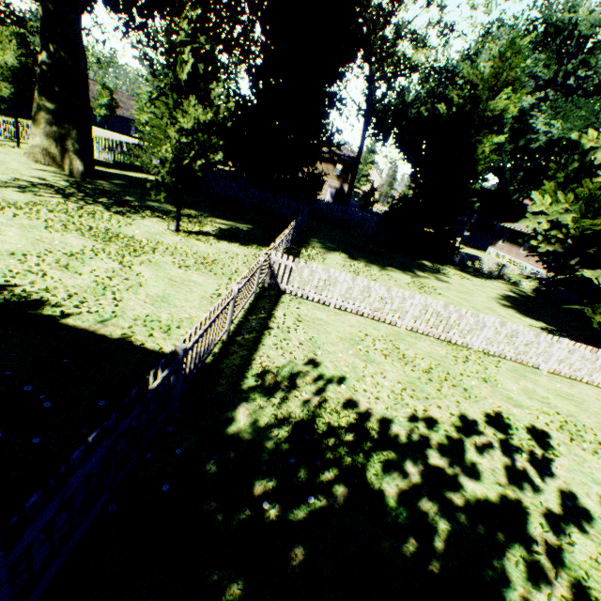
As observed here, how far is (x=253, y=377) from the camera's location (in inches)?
233

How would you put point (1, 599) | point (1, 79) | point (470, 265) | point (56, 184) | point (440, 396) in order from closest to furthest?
1. point (1, 599)
2. point (440, 396)
3. point (56, 184)
4. point (1, 79)
5. point (470, 265)

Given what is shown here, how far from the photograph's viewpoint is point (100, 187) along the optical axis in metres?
16.7

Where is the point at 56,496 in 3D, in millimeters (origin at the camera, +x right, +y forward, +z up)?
(-1901, 2344, -1527)

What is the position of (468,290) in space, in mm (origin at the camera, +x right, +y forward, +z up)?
(10320, 18500, 607)

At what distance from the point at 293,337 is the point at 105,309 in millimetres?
4318

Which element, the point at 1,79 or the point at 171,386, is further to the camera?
the point at 1,79

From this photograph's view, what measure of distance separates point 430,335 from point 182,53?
12643 millimetres

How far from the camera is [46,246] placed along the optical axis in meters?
8.52

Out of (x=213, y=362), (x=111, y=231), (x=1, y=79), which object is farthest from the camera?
(x=1, y=79)

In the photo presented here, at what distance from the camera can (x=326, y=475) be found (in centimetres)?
442

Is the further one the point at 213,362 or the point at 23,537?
the point at 213,362

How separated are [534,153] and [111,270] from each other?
159 feet

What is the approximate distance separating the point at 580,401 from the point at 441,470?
7074 millimetres

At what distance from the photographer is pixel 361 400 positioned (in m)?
6.19

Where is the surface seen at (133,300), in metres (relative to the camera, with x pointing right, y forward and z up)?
(-4.03, 7.26, 0.01)

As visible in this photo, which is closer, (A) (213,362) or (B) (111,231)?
(A) (213,362)

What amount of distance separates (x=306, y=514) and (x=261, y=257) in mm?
6340

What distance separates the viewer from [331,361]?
7223 mm

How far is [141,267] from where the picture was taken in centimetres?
898

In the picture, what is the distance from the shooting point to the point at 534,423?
7.21 m

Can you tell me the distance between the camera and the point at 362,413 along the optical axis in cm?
584

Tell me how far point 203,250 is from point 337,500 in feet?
33.0
